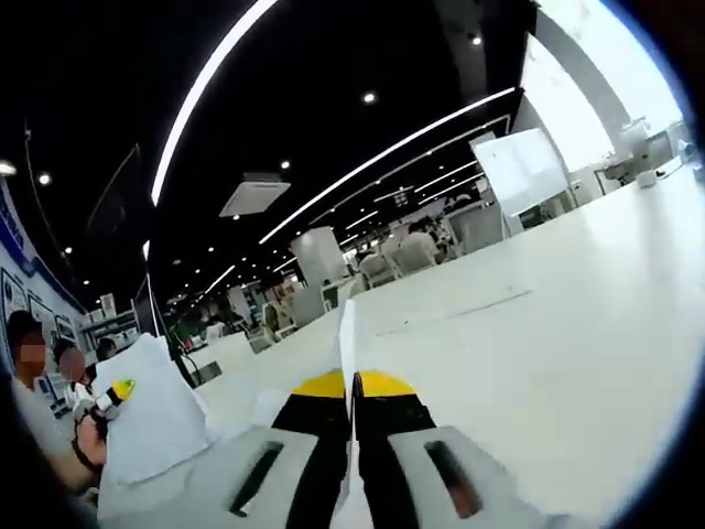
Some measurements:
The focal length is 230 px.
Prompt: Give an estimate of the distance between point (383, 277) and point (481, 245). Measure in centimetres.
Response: 265.0 centimetres

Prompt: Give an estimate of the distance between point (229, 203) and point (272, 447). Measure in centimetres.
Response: 359.8 centimetres

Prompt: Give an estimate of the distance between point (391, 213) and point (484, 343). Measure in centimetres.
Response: 290.2 centimetres

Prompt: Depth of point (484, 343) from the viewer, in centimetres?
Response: 22.2 centimetres

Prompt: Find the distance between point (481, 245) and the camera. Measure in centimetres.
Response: 99.7 centimetres

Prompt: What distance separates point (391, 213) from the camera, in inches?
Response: 117.6 inches

